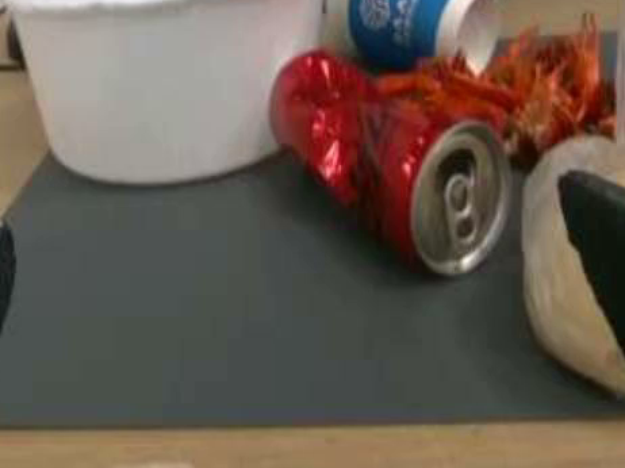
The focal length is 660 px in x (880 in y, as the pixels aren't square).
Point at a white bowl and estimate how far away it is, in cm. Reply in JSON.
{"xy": [157, 37], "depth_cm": 35.3}
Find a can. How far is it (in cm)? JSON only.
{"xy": [424, 176], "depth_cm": 27.7}
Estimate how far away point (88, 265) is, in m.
0.331
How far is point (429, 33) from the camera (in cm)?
47.6
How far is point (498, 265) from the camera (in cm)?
29.5
